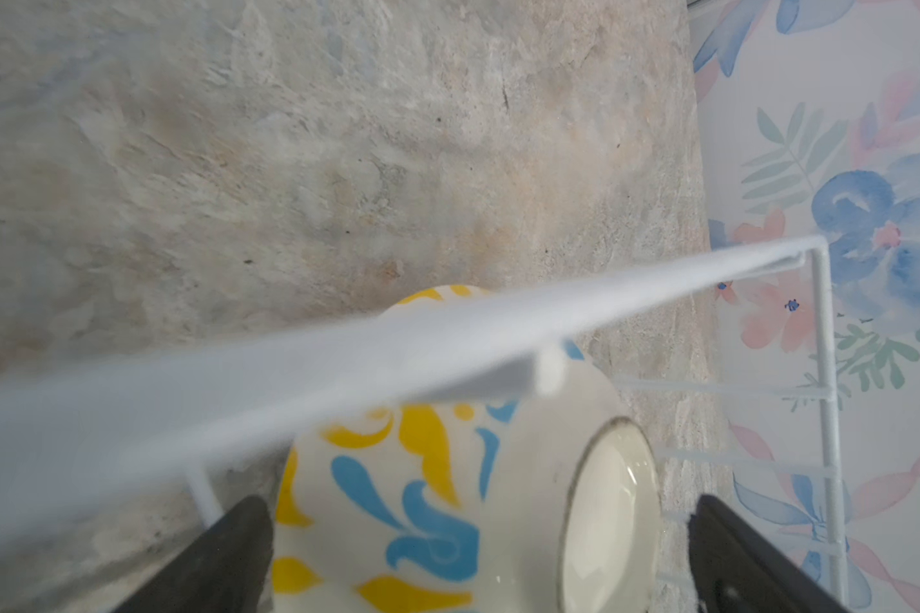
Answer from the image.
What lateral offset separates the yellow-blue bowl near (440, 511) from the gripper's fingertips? The left-right offset of the yellow-blue bowl near (440, 511) with respect to the end effector is 0.007 m left.
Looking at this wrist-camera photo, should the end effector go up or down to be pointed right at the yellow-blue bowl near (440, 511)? For pointing at the yellow-blue bowl near (440, 511), the required shift in the wrist image is up.
